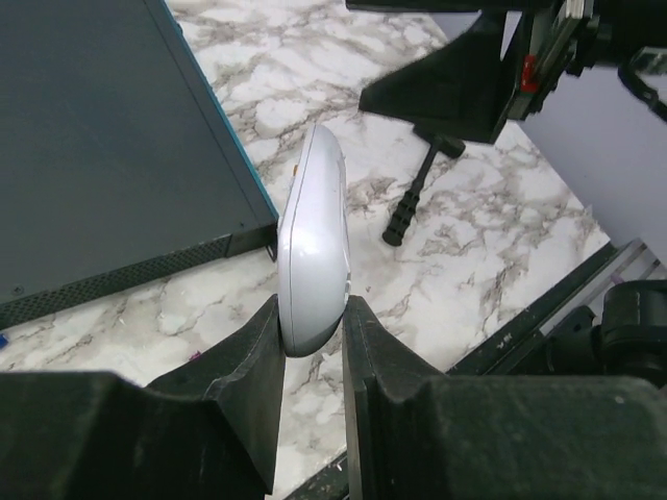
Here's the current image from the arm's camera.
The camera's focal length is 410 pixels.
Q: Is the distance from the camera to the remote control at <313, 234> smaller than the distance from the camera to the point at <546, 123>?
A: yep
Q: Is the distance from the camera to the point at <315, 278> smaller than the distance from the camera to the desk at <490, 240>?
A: yep
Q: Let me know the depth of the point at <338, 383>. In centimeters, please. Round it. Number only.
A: 35
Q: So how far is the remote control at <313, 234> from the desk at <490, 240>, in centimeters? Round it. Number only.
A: 44
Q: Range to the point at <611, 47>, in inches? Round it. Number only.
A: 7
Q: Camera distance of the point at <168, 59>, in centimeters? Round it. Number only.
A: 39
